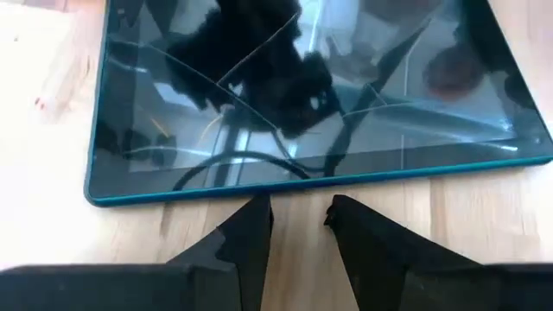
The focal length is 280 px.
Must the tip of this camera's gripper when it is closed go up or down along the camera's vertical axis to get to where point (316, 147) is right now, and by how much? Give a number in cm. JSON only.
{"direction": "up", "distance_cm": 2.3}

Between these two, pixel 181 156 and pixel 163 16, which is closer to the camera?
pixel 181 156

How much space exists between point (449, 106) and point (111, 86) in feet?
0.45

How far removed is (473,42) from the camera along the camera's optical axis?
0.400 ft

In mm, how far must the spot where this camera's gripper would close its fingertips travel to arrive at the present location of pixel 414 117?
56

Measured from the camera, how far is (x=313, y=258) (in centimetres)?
9.7

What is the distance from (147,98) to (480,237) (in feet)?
0.45

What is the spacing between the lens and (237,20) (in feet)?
0.41

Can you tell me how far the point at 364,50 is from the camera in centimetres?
12.0

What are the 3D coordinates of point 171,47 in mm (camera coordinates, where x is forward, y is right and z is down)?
(118, -45, -47)

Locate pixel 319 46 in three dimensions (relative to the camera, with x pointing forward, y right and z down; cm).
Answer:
(12.0, 1.7, -4.8)

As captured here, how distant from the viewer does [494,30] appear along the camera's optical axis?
125mm

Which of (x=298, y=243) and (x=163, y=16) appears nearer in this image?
(x=298, y=243)

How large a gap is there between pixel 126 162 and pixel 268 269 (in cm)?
6.4

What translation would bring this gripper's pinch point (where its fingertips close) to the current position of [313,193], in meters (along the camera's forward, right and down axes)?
(-0.005, 0.003, -0.006)

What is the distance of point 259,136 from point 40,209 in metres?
0.08

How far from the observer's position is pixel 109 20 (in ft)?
0.40

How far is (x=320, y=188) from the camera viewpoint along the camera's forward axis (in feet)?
0.34

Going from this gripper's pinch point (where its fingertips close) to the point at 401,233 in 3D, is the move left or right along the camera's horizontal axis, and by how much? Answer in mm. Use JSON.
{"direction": "right", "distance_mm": 21}

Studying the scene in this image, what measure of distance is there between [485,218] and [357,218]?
0.06 m

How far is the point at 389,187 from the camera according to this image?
10.5cm

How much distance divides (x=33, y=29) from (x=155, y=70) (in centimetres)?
6.2

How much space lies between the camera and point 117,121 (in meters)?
0.11

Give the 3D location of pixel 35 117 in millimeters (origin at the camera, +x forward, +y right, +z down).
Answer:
(109, -96, -16)
